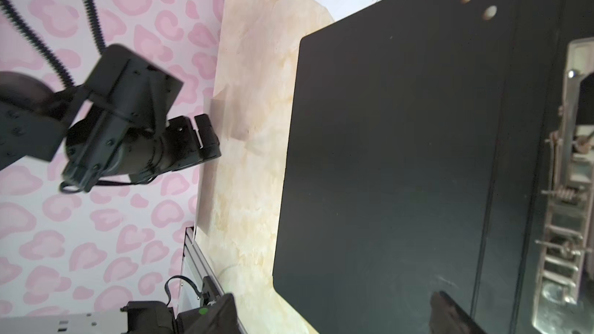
Operator: In the approach direction, what's the distance between the fingertips and the metal clip at 575,193? Give it in cm. A rough figure will do.
Robot: 4cm.
Operator: With a tolerance of 5cm, is the gripper pointed at the metal clip at 575,193? Yes or no?
Robot: No.
